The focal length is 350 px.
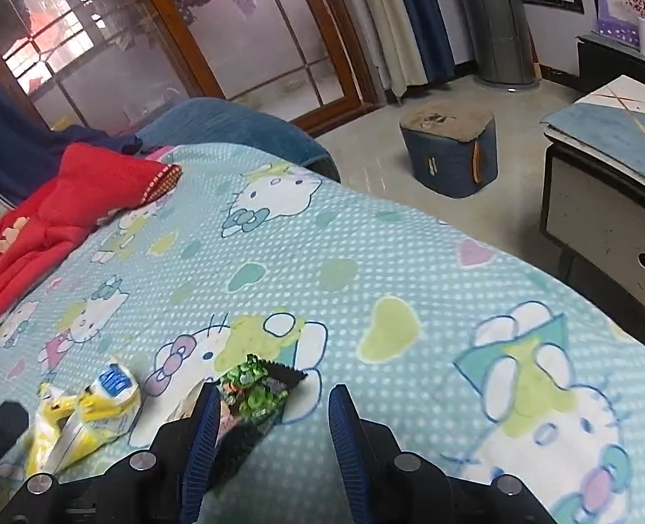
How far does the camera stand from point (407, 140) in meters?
1.15

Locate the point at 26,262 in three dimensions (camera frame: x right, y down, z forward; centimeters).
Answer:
(-41.1, -1.5, 36.8)

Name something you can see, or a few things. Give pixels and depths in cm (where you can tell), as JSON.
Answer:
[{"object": "low cabinet", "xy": [632, 206]}, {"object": "blue stool", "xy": [449, 154], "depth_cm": 102.6}]

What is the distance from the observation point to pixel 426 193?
1.19 meters

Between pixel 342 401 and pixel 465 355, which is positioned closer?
pixel 342 401

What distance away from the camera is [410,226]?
23.4 centimetres

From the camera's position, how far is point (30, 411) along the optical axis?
20.7 centimetres

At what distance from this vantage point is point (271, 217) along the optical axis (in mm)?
285

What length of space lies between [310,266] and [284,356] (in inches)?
2.57

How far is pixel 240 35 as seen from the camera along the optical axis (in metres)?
1.49

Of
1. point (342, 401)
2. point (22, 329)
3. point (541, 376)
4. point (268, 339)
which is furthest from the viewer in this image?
point (22, 329)

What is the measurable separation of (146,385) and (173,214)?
0.717 ft

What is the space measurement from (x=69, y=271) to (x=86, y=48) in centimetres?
146.1

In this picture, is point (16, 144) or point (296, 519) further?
point (16, 144)

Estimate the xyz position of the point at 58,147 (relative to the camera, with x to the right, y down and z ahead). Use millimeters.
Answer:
(-1027, -507, 1071)

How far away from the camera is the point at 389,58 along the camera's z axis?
5.335 ft

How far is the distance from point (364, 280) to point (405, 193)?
1.09 metres

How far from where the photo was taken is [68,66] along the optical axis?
111.6 centimetres
